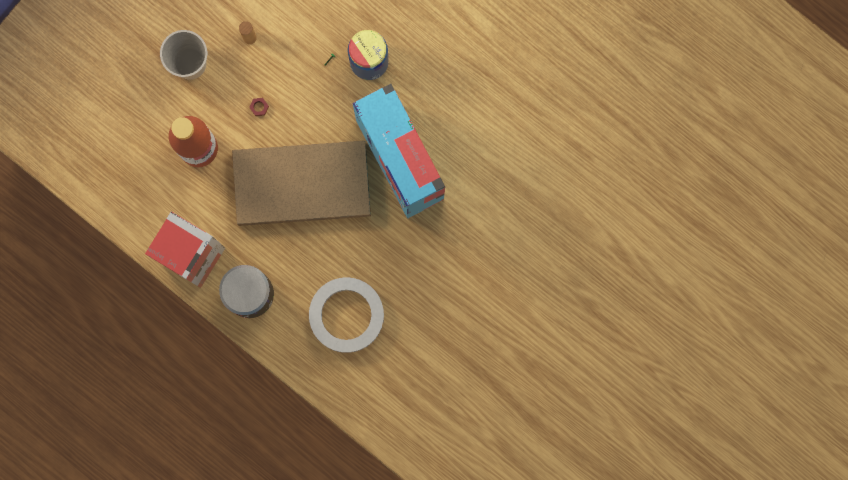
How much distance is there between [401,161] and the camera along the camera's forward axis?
3.13 m

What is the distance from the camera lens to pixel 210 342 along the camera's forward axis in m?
4.11

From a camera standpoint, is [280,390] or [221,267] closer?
[221,267]

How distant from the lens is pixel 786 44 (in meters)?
3.33

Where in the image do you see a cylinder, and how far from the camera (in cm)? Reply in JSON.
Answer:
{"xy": [247, 32], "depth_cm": 324.8}

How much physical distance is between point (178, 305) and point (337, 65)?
0.94 m

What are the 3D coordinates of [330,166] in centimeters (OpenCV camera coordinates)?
(-14.2, -11.1, 328.6)

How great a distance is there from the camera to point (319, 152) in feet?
10.79

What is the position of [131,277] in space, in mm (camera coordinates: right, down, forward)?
(-556, 71, 4121)

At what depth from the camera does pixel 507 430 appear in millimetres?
3284

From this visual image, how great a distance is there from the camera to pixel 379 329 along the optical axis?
3.27 meters

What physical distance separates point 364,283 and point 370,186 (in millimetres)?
152

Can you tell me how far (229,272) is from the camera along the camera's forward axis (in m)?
3.19

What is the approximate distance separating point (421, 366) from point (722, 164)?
55.5 cm

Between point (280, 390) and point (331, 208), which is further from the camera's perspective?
point (280, 390)

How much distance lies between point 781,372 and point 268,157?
84.4cm

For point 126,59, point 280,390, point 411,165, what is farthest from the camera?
point 280,390

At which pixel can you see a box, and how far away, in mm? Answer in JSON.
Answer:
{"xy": [399, 151], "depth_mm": 3128}

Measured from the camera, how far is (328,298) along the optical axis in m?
3.30
